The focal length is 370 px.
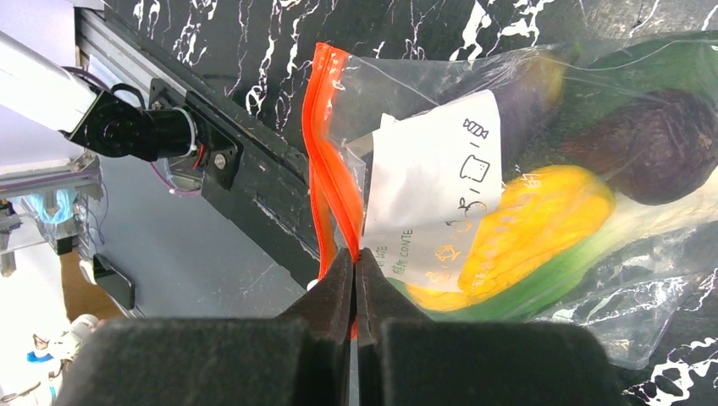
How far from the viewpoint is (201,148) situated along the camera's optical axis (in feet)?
1.594

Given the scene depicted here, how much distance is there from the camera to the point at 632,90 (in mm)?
236

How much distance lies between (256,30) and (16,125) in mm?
503

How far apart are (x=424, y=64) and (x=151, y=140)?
32.5 cm

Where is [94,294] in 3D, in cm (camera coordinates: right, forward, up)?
(-87.3, 119.5, -29.0)

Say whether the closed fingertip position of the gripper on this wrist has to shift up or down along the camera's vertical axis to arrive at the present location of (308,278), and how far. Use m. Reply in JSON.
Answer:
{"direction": "down", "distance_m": 0.067}

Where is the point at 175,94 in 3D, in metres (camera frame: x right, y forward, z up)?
(-0.255, 0.505, 0.156)

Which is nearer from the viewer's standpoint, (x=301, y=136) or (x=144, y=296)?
(x=301, y=136)

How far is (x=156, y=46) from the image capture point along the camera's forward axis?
20.03 inches

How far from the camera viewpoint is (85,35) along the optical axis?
0.613 meters

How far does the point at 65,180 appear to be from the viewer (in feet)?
2.236

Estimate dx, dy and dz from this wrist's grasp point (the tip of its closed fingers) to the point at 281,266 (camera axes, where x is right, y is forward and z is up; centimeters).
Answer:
(-9.7, 31.5, -5.7)

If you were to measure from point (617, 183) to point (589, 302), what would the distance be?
0.298 feet

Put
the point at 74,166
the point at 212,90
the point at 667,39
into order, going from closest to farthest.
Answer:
the point at 667,39 → the point at 212,90 → the point at 74,166

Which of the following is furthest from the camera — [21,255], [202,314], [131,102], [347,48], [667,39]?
[21,255]

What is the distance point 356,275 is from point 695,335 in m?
0.266

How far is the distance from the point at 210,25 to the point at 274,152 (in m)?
0.172

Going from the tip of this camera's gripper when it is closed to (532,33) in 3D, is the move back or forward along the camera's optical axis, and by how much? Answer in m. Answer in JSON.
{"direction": "forward", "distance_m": 0.103}

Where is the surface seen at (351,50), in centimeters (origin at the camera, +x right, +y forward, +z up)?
(-0.7, 33.5, 14.3)

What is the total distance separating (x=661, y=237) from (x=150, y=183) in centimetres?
66.0

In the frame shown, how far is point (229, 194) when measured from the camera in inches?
19.27

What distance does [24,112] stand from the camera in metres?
0.339

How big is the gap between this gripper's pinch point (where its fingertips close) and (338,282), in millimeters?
45

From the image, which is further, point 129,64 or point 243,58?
point 129,64

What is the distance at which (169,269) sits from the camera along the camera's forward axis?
0.640 metres

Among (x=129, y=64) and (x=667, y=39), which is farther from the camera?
(x=129, y=64)

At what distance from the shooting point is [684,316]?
0.243 m
